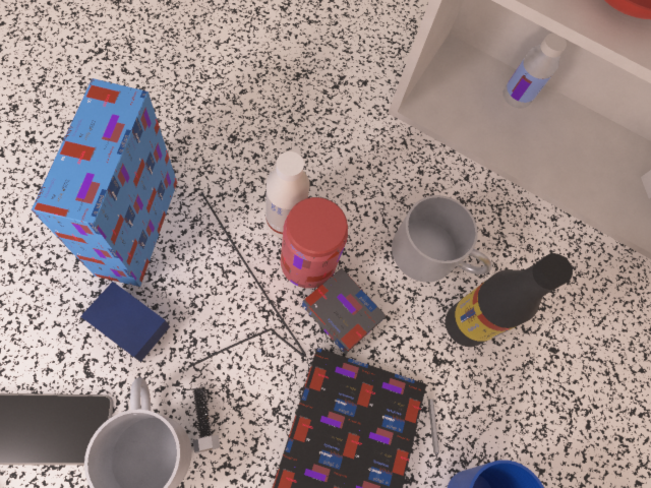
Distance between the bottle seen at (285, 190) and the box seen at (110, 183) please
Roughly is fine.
about 19cm

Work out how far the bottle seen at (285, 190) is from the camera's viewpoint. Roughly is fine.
about 60cm

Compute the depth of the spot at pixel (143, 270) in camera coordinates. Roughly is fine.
about 67cm

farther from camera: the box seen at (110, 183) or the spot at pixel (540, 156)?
the spot at pixel (540, 156)

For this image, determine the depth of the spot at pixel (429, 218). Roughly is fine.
about 74cm

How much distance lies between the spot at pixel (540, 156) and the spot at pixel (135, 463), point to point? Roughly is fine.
about 68cm

